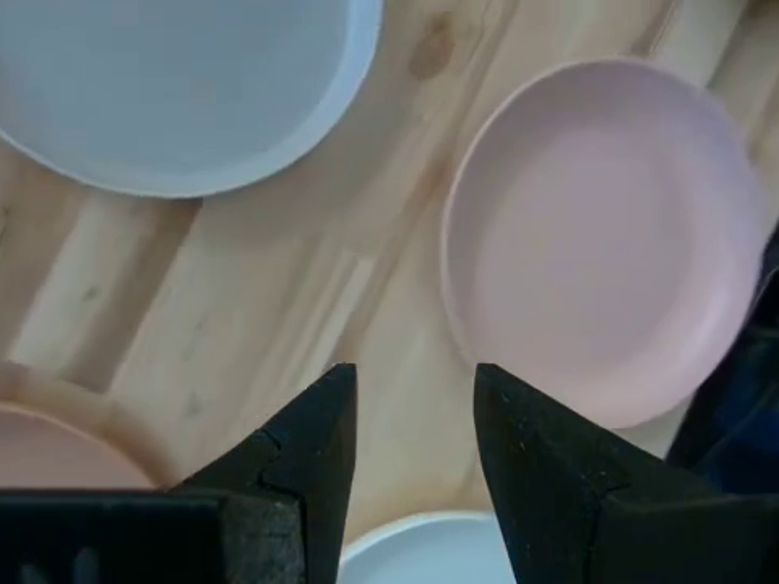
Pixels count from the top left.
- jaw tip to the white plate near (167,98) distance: 19.6 cm
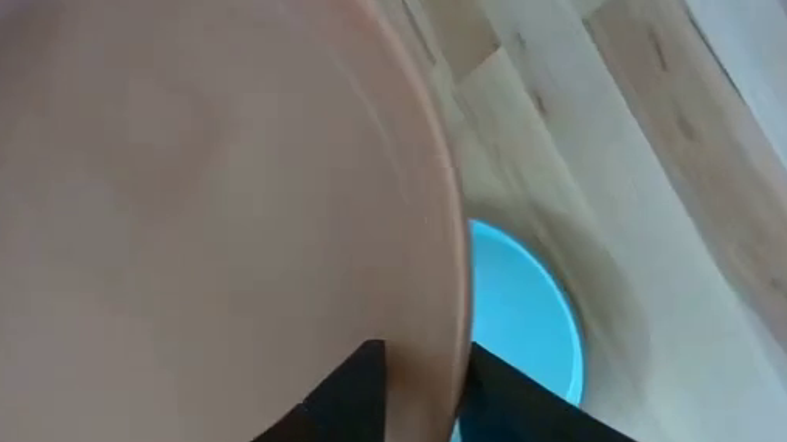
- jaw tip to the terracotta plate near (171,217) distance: 8.4 cm
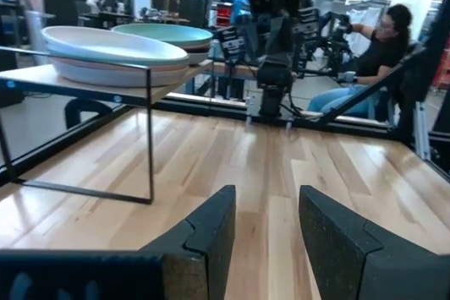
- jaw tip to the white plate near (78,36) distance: 43.4 cm
